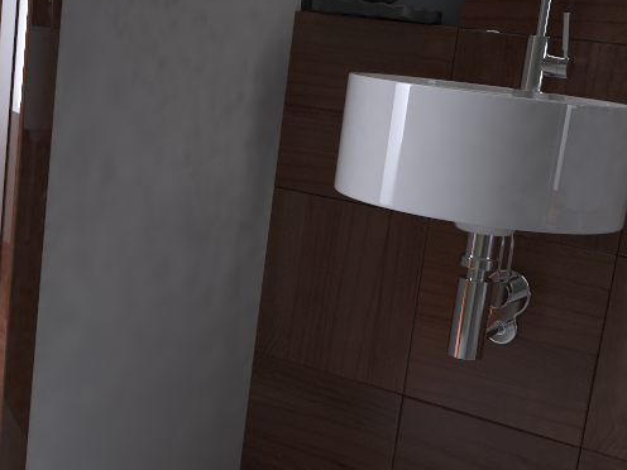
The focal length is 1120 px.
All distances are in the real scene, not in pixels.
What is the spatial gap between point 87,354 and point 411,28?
0.76 meters

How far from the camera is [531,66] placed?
174cm

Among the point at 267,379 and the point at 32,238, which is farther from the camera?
the point at 267,379

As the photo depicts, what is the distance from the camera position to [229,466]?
2.12 metres

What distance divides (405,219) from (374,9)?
360mm

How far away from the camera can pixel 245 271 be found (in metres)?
2.04

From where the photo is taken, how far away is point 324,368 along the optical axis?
6.71 ft

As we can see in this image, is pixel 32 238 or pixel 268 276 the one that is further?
pixel 268 276

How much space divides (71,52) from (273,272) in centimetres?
69

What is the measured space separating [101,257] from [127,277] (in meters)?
0.08

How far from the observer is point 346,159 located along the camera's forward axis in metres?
1.58

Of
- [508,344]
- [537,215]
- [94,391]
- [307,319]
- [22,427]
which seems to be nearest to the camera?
[537,215]

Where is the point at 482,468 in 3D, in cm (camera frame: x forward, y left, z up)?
(191, -28, -40)

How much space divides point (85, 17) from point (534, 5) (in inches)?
28.0

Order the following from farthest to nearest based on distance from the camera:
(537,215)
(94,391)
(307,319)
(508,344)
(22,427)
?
1. (307,319)
2. (508,344)
3. (94,391)
4. (22,427)
5. (537,215)

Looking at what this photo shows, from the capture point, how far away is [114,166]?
5.43 ft

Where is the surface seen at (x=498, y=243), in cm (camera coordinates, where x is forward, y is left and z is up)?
(170, -28, -1)

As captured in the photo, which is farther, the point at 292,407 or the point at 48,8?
the point at 292,407

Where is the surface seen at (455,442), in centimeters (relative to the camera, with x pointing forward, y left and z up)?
(193, -24, -36)

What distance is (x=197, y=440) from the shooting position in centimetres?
201

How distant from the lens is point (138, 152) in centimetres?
170

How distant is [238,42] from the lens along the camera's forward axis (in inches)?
73.7

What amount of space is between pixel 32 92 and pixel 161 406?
0.64 m
